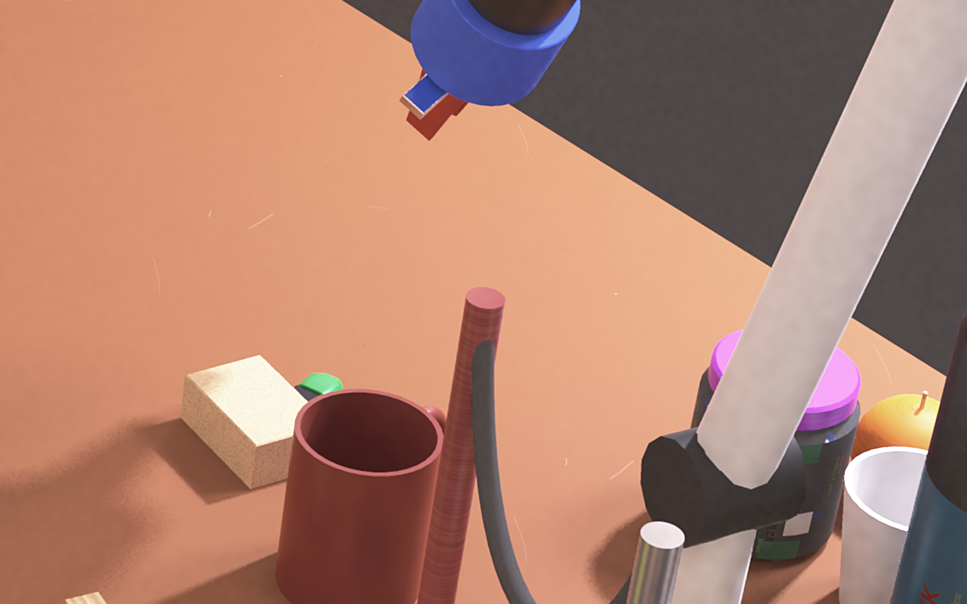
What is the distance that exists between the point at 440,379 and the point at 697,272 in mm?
213

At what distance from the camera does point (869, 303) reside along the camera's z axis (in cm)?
372.1

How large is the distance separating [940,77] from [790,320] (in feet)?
0.519

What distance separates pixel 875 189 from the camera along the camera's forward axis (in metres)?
1.491

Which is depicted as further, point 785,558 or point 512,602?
point 785,558

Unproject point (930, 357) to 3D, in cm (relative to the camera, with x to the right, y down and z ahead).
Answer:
(47.6, 5.9, 364.5)

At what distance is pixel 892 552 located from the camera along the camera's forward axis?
174.0cm

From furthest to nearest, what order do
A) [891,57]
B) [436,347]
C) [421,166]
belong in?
1. [421,166]
2. [436,347]
3. [891,57]

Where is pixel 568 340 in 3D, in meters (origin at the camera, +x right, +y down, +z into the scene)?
(0.049, 0.022, 1.972)

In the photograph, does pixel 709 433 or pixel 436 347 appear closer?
pixel 709 433

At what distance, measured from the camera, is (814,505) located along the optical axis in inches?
70.79

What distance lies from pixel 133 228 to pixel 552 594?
394mm

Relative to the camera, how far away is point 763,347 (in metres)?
1.572

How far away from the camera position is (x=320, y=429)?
5.693ft

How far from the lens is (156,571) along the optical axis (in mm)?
1738

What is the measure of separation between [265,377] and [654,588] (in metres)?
0.508

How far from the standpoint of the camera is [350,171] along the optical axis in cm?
210.0
